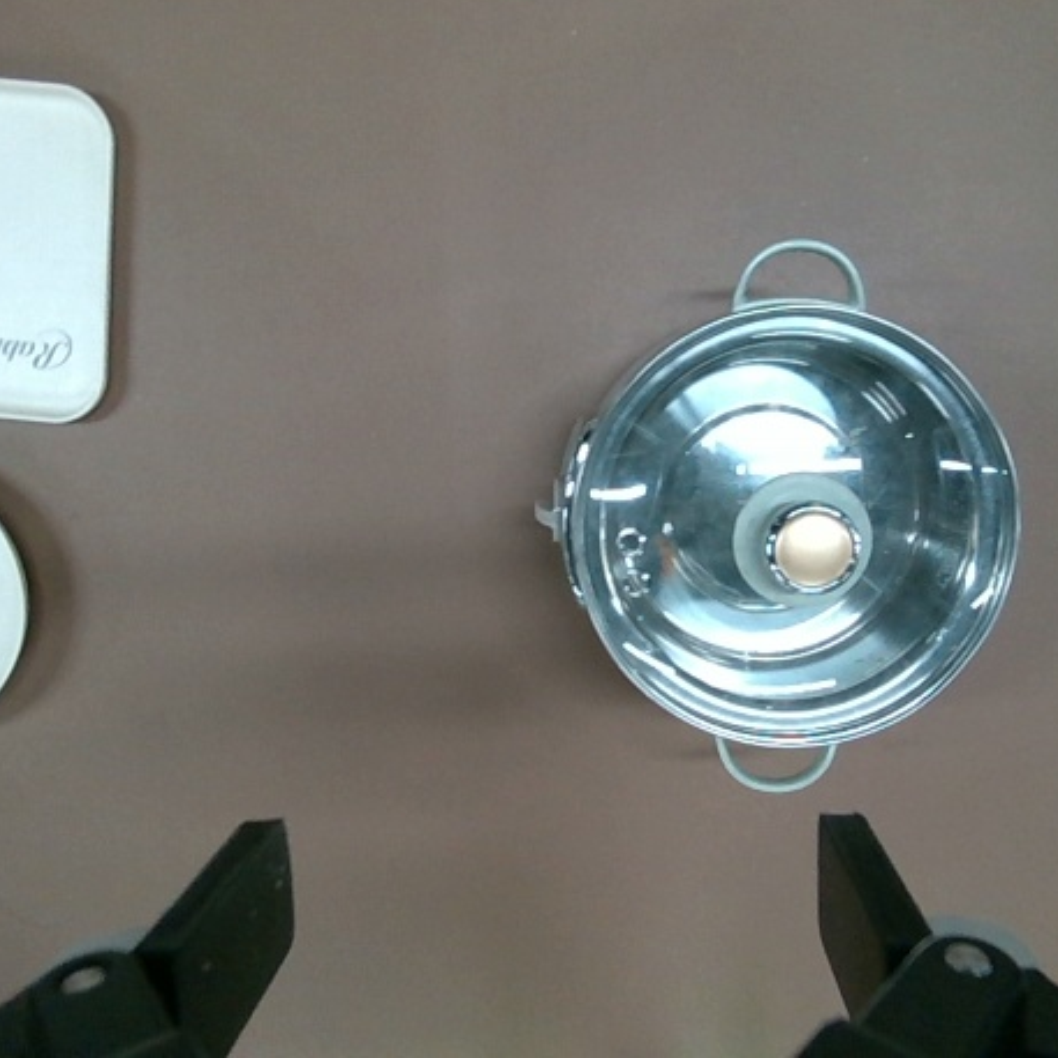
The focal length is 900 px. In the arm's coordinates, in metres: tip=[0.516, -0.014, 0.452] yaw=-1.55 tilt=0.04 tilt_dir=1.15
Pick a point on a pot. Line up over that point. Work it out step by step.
Pot: pixel (797, 552)
Spot straight below the gripper: (610, 554)
Error right in the image ≈ 0.092 m
Error up in the image ≈ 0.010 m
Image right, in the arm's axes = (cos(yaw), sin(yaw)) = (cos(-1.55), sin(-1.55)) = (0.021, -1.000)
Image up, in the arm's axes = (-sin(yaw), cos(yaw)) = (1.000, 0.021)
Move = error right * image right + error up * image up = 0.092 * (0.021, -1.000) + 0.010 * (1.000, 0.021) = (0.012, -0.092) m
Target = tip + move = (0.516, -0.014) + (0.012, -0.092) = (0.528, -0.106) m
Length of the move = sqrt(0.012^2 + (-0.092)^2) = 0.093 m
Lined up before the move (within 0.02 m)? 0.093 >= 0.02, so no
